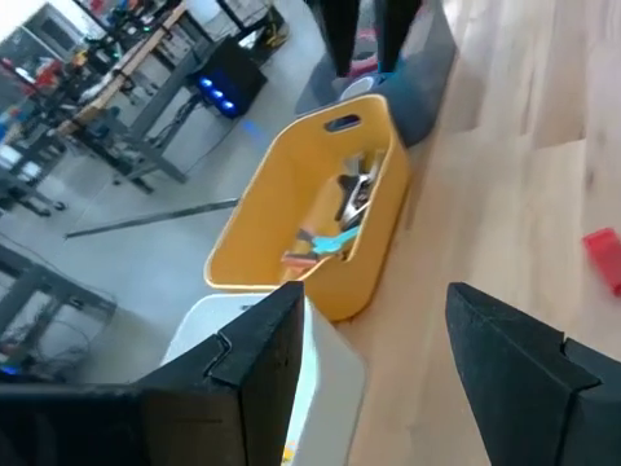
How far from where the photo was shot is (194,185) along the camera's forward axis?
3.309 metres

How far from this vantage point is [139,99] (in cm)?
363.7

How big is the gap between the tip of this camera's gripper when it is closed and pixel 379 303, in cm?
23.5

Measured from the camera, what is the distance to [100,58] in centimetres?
361.3

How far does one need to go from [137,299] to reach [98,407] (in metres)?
2.932

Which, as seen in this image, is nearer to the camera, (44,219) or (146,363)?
(146,363)

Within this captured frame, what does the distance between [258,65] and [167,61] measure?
0.764m

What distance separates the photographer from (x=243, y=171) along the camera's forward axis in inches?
113.76

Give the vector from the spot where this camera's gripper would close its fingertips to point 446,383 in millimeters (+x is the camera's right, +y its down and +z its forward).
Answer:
(70, 77, 153)

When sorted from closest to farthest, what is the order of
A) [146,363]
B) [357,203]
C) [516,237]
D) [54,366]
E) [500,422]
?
1. [500,422]
2. [516,237]
3. [357,203]
4. [146,363]
5. [54,366]

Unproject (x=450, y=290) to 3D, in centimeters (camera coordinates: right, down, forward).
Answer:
(3.5, 1.4, 10.2)

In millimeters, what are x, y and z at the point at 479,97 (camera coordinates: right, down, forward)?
(170, -136, 409)

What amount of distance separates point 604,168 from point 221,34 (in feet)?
13.430

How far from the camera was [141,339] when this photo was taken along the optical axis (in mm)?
2388

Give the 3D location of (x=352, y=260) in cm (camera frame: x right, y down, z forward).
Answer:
(3.2, 2.1, 30.9)

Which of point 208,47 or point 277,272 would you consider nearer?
point 277,272

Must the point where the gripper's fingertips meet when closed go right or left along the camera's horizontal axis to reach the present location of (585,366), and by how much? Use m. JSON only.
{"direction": "right", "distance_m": 0.025}

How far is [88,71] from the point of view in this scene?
357.5cm

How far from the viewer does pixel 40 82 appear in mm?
3612

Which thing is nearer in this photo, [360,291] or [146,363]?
[360,291]

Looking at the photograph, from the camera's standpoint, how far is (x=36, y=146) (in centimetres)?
396.3

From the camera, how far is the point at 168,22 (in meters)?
3.531

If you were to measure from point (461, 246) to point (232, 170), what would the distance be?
284.2 centimetres

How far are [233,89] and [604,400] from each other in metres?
3.724

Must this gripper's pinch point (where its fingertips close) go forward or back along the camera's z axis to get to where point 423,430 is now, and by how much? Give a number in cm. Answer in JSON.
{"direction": "forward", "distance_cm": 14.5}

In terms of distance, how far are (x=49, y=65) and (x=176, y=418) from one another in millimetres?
4513

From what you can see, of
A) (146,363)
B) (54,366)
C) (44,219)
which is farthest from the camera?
(44,219)
